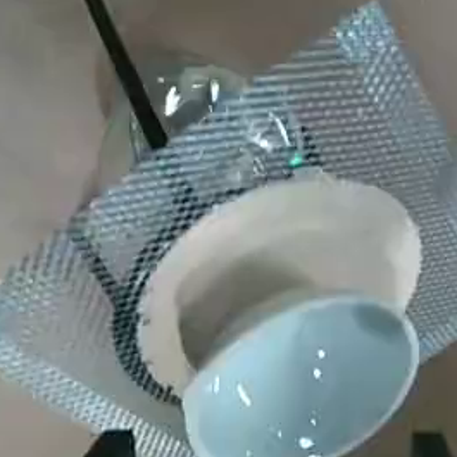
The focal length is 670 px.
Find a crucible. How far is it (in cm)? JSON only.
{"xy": [295, 376], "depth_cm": 17.5}
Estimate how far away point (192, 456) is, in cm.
21.1
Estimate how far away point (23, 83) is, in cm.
25.4
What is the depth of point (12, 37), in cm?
24.4
